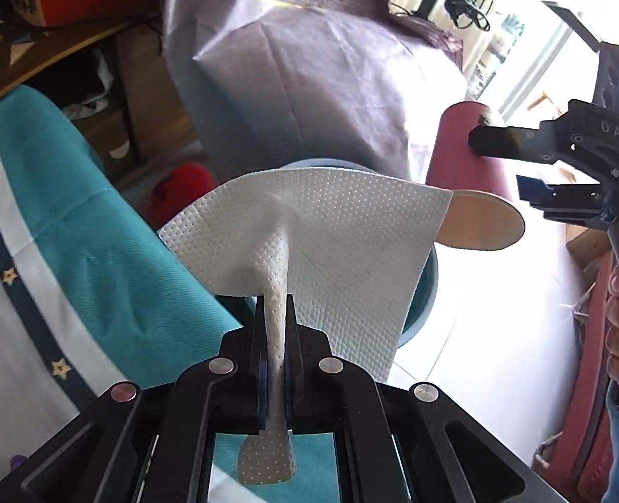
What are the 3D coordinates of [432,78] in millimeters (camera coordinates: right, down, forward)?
(226, -295, 449)

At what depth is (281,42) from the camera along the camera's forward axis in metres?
0.365

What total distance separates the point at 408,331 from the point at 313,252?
20.7 centimetres

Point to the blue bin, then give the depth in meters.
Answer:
(423, 300), 0.327 meters

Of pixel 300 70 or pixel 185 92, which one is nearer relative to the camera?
pixel 300 70

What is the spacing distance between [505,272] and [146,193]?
118.7 centimetres

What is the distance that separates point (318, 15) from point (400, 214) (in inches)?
18.48

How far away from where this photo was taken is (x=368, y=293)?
0.136 meters

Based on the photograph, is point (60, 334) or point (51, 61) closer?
point (60, 334)

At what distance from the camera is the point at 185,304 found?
7.89 inches

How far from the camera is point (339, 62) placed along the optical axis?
0.376 meters

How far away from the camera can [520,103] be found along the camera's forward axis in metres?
1.219

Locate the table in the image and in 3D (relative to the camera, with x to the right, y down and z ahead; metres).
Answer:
(44,214), at (-0.220, -0.027, 0.186)

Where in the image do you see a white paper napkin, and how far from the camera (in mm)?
[330,249], 136 mm

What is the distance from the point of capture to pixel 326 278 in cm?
13.6

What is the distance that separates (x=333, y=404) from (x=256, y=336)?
1.29 inches

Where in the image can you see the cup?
(466, 164)

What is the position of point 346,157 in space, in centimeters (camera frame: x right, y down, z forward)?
(5.0, -11.9, 38.0)

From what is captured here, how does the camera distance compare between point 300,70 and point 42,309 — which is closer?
point 42,309

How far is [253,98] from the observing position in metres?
0.370

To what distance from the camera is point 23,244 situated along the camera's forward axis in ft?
0.558
